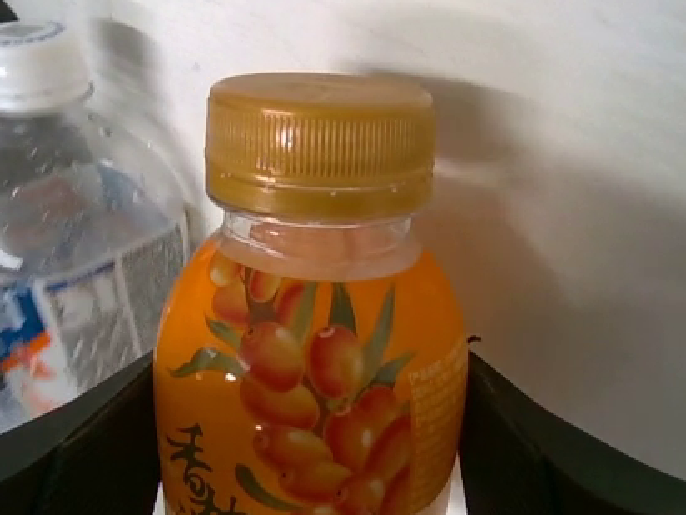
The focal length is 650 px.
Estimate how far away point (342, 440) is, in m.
0.103
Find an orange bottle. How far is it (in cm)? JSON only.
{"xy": [312, 355], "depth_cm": 10.1}
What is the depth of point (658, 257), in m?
0.113
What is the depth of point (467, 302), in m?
0.150
